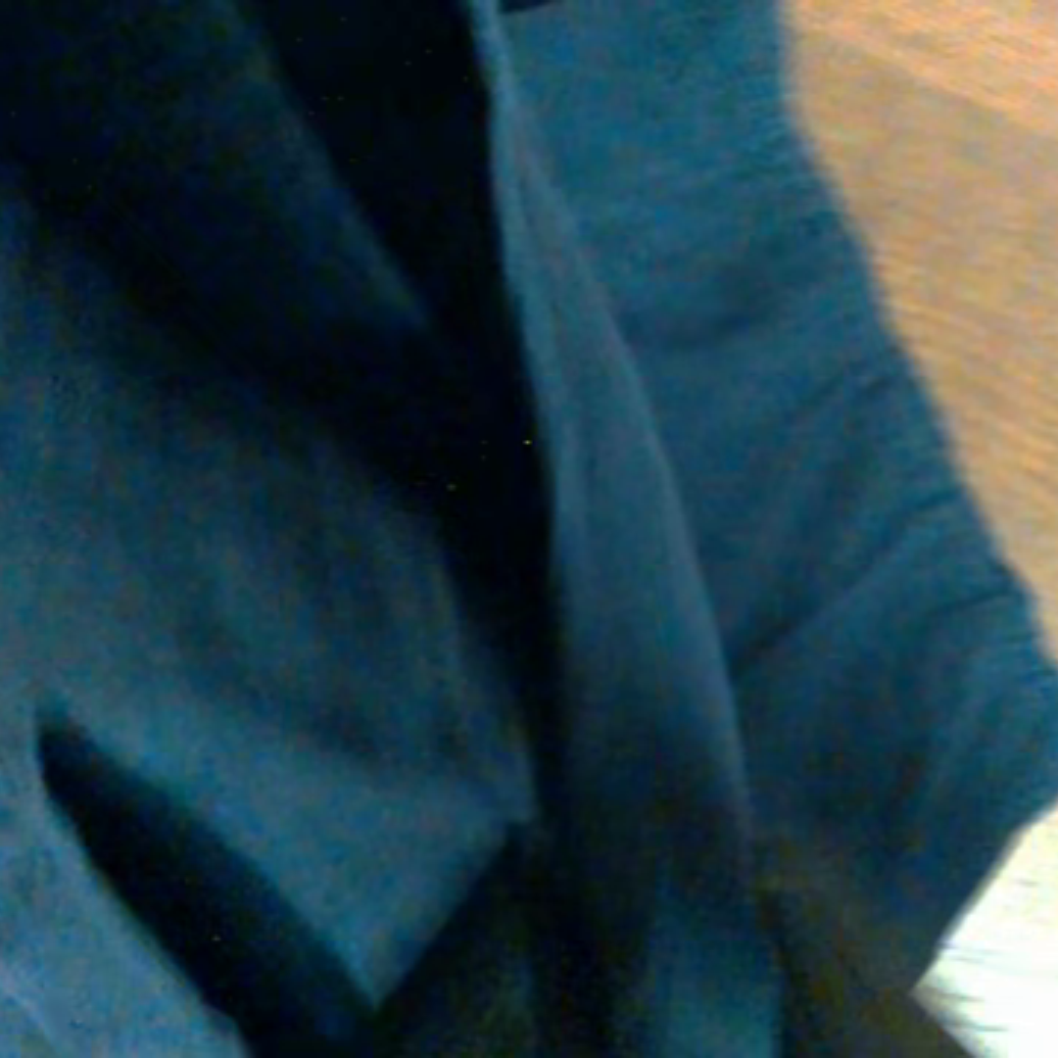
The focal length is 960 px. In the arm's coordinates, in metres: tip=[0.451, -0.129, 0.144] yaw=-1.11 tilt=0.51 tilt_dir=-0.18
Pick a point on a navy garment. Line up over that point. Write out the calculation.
Navy garment: at (371, 601)
Where the gripper would land: (470, 644)
Offset right in the image ≈ -0.022 m
Offset up in the image ≈ 0.010 m
Image right, in the arm's axes = (cos(yaw), sin(yaw)) = (cos(-1.11), sin(-1.11)) = (0.445, -0.896)
Image up, in the arm's axes = (-sin(yaw), cos(yaw)) = (0.896, 0.445)
Move = offset right × image right + offset up × image up = -0.022 × (0.445, -0.896) + 0.010 × (0.896, 0.445) = (-0.001, 0.024) m
Target = tip + move = (0.451, -0.129) + (-0.001, 0.024) = (0.450, -0.105) m
Distance to move = √((-0.001)² + 0.024²) = 0.024 m
Lined up before moving (within 0.02 m)? 0.024 ≥ 0.02, so no
